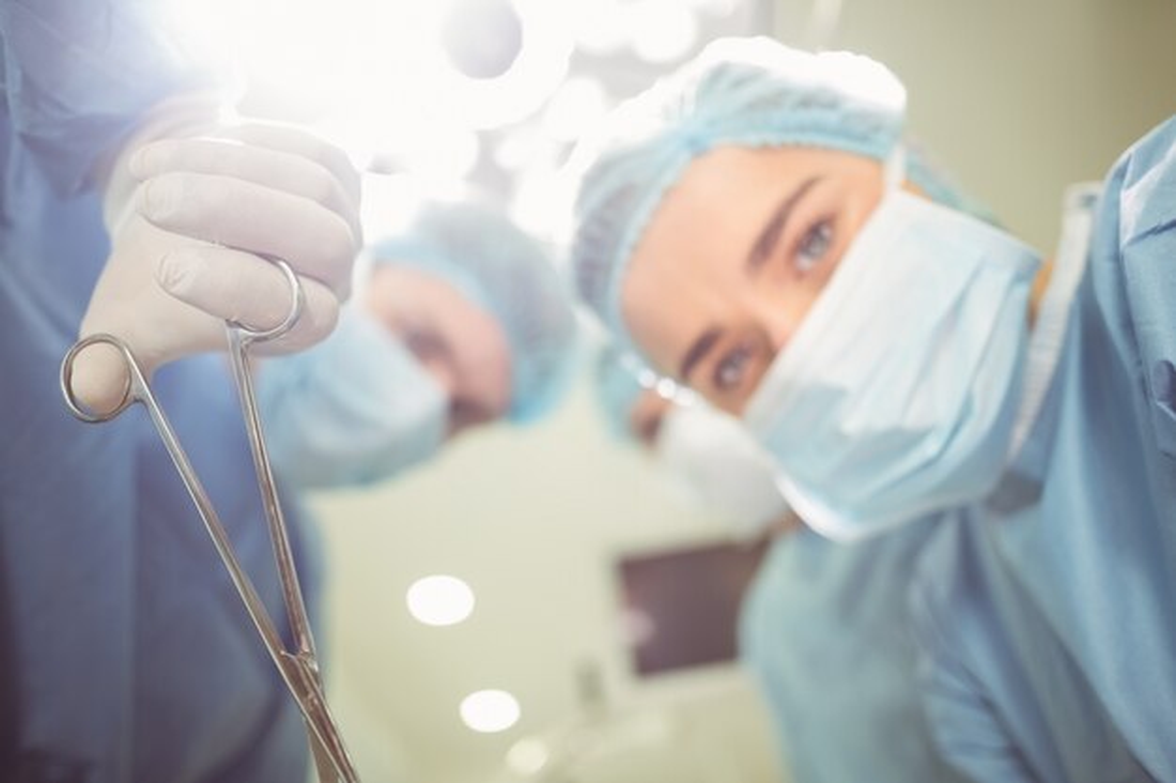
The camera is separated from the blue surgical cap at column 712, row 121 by 21.1 inches.
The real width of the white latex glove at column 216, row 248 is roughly 3.5 inches.
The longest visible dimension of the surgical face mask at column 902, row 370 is 6.7 inches.
